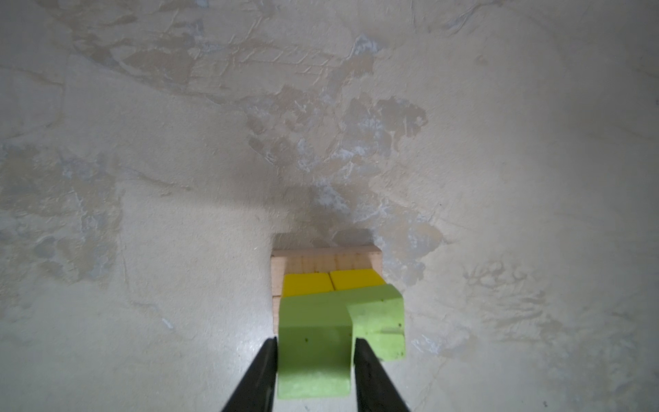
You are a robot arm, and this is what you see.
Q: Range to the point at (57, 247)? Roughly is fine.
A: 6 in.
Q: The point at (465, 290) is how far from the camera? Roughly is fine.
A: 7 in.
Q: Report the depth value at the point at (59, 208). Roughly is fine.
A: 6 in.
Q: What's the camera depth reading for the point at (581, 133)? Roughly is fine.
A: 7 in.
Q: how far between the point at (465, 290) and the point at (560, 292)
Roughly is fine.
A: 3 in.
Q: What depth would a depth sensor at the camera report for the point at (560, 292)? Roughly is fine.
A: 7 in.
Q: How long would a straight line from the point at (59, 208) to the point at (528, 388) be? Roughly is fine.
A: 15 in.
